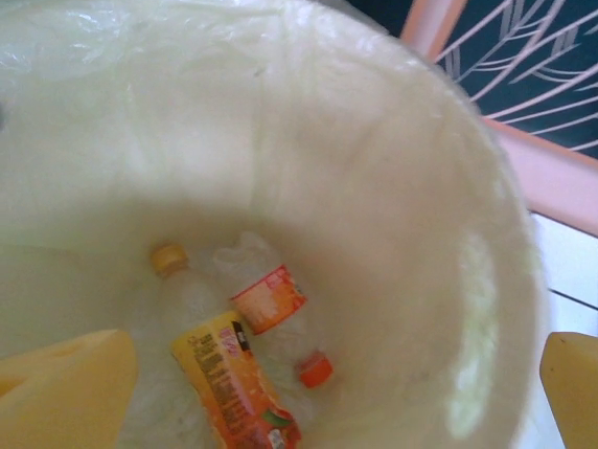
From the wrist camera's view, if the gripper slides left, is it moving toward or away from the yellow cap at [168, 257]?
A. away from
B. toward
B.
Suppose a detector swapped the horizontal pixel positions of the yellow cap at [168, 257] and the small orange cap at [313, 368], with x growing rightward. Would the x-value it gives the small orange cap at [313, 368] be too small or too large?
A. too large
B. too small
B.
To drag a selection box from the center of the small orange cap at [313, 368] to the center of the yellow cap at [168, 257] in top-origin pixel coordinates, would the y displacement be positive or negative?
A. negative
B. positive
A.
